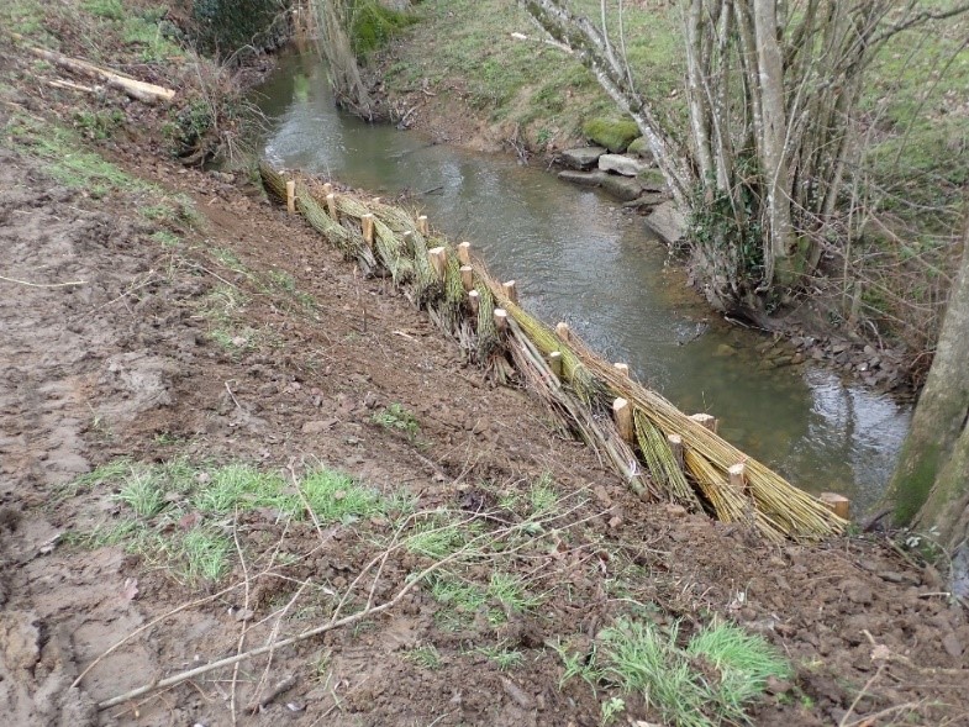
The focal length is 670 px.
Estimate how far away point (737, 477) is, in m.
3.992
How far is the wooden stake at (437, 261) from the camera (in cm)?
657.8
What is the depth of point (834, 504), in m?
3.886
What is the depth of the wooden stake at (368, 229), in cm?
746.9
